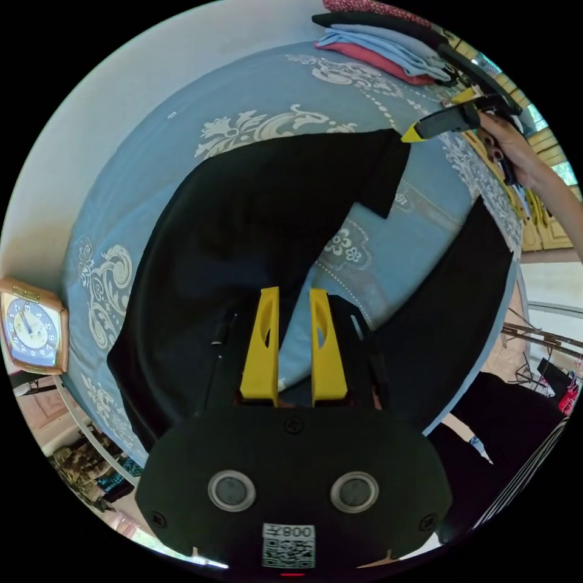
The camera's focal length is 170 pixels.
Query: Could you estimate how far the spot at pixel 412,223 is from the camera in cm? A rough figure will do. Say it as you would aloud.
Result: twenty-three centimetres
Query: How far from the spot at pixel 412,223 is the spot at pixel 383,240 in cm? A rough figure will do. Say it as you would aloud.
Result: seven centimetres
Query: Find the distance between the spot at pixel 430,249 and the spot at pixel 359,209. Measure in cm. A rough figure will do. Say it as you would aloud.
Result: fifteen centimetres
Query: Could you estimate how far the spot at pixel 437,289 is from the camera in cm? A rough figure will do. Say it as you would aloud.
Result: twenty-three centimetres
Query: Tell me if the spot at pixel 383,240 is beyond 10 centimetres from the camera. Yes or no?
Result: yes
Query: what depth is the spot at pixel 353,212 at
Measure in cm. A rough figure will do. Say it as you would aloud.
Result: twenty-three centimetres
